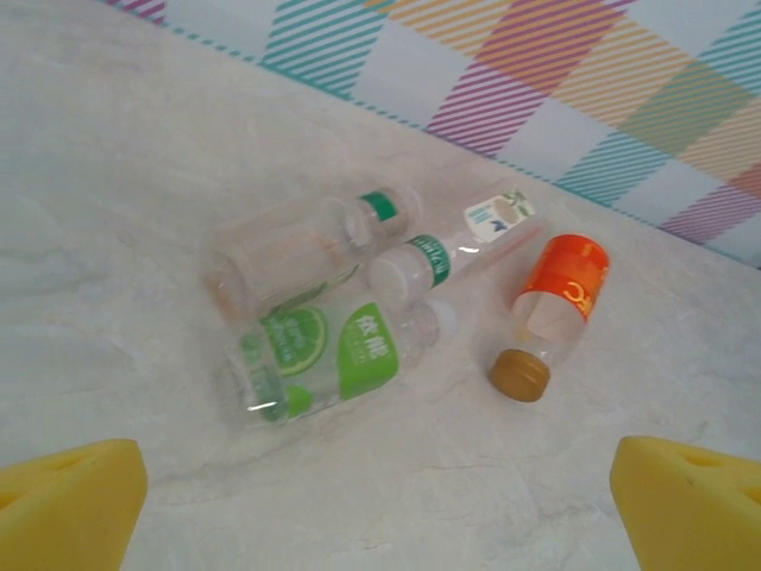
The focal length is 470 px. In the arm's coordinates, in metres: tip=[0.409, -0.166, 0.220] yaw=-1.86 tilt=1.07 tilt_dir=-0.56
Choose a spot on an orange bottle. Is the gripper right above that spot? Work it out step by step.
Orange bottle: pixel (551, 309)
Where the gripper would land: (211, 532)
Offset right in the picture ≈ 0.216 m
Offset up in the picture ≈ 0.153 m
Picture right, in the arm's axes = (cos(yaw), sin(yaw)) = (cos(-1.86), sin(-1.86)) = (-0.285, -0.958)
Picture up, in the arm's axes = (-sin(yaw), cos(yaw)) = (0.958, -0.285)
Move = offset right × picture right + offset up × picture up = 0.216 × (-0.285, -0.958) + 0.153 × (0.958, -0.285) = (0.085, -0.251) m
New position = tip + move = (0.409, -0.166) + (0.085, -0.251) = (0.494, -0.417) m
Distance to move = √(0.085² + (-0.251)²) = 0.265 m
Lined up (within 0.02 m)? 0.265 ≥ 0.02, so no
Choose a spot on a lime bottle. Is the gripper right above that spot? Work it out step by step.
Lime bottle: pixel (310, 357)
Where the gripper would land: (211, 532)
Offset right in the picture ≈ 0.028 m
Offset up in the picture ≈ 0.080 m
Picture right, in the arm's axes = (cos(yaw), sin(yaw)) = (cos(-1.86), sin(-1.86)) = (-0.285, -0.958)
Picture up, in the arm's axes = (-sin(yaw), cos(yaw)) = (0.958, -0.285)
Move = offset right × picture right + offset up × picture up = 0.028 × (-0.285, -0.958) + 0.080 × (0.958, -0.285) = (0.069, -0.050) m
New position = tip + move = (0.409, -0.166) + (0.069, -0.050) = (0.478, -0.216) m
Distance to move = √(0.069² + (-0.050)²) = 0.085 m
Lined up (within 0.02 m)? 0.085 ≥ 0.02, so no
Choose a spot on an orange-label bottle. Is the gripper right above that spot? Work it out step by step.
Orange-label bottle: pixel (572, 267)
Where the gripper would land: (211, 532)
Offset right in the picture ≈ 0.238 m
Offset up in the picture ≈ 0.191 m
Picture right, in the arm's axes = (cos(yaw), sin(yaw)) = (cos(-1.86), sin(-1.86)) = (-0.285, -0.958)
Picture up, in the arm's axes = (-sin(yaw), cos(yaw)) = (0.958, -0.285)
Move = offset right × picture right + offset up × picture up = 0.238 × (-0.285, -0.958) + 0.191 × (0.958, -0.285) = (0.115, -0.282) m
New position = tip + move = (0.409, -0.166) + (0.115, -0.282) = (0.524, -0.448) m
Distance to move = √(0.115² + (-0.282)²) = 0.305 m
Lined up (within 0.02 m)? 0.305 ≥ 0.02, so no
